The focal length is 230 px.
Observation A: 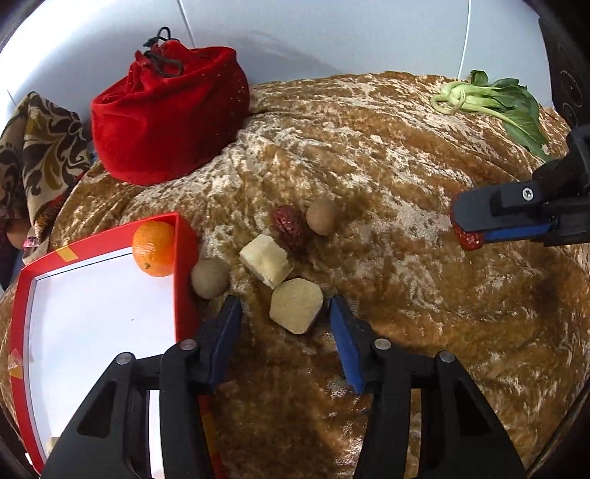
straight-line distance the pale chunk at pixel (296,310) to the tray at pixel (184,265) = 65 mm
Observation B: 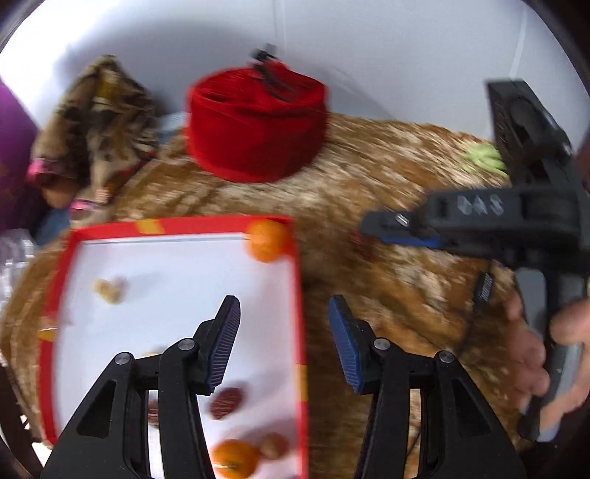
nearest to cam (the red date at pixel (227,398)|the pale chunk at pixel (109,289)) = the red date
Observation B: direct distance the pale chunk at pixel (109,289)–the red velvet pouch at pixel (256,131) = 200 mm
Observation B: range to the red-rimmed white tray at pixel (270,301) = 173 mm
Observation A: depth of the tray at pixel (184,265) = 116 mm
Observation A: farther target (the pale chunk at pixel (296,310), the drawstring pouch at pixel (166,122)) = the drawstring pouch
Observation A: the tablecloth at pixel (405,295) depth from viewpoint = 114 mm
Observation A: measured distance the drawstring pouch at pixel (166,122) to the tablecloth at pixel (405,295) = 196 mm
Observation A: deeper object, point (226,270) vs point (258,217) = point (258,217)
